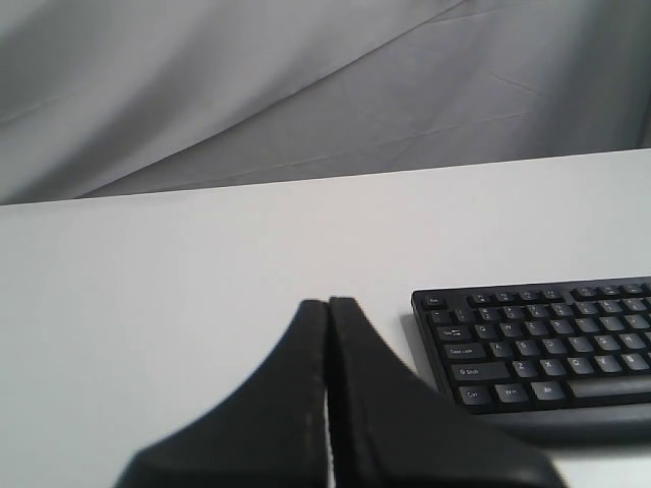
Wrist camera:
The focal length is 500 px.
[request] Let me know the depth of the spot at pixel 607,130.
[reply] 101.3 cm
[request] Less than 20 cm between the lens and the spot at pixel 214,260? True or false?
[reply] False
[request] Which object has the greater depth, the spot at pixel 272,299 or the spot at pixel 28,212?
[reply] The spot at pixel 28,212
